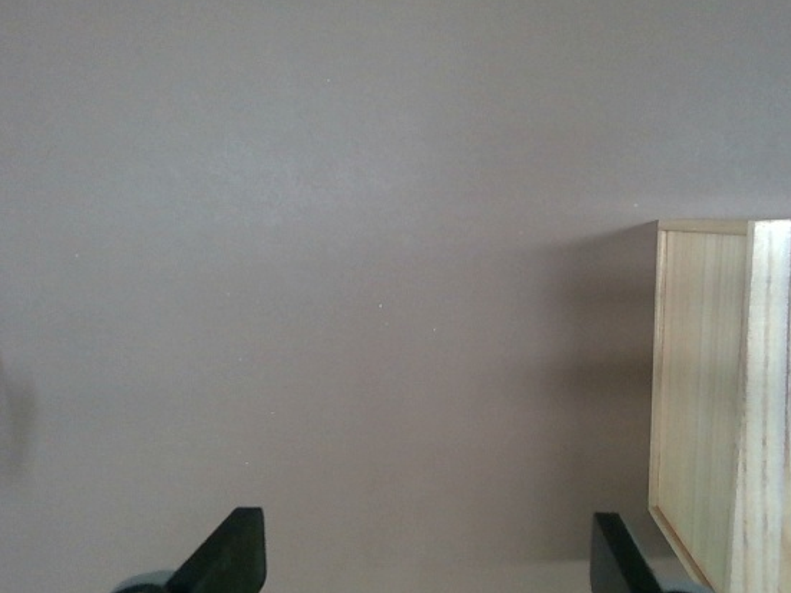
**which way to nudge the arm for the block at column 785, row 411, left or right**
Right.

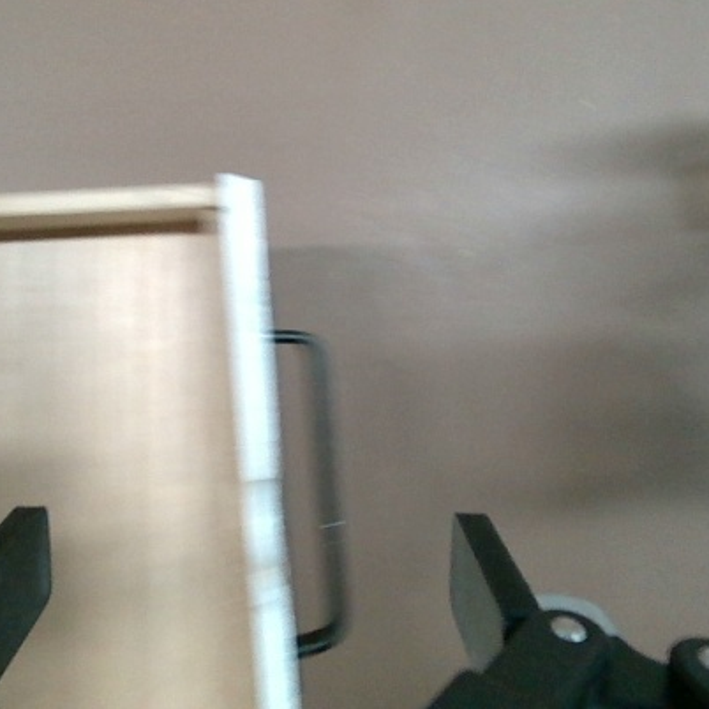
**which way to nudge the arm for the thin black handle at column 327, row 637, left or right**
Right.

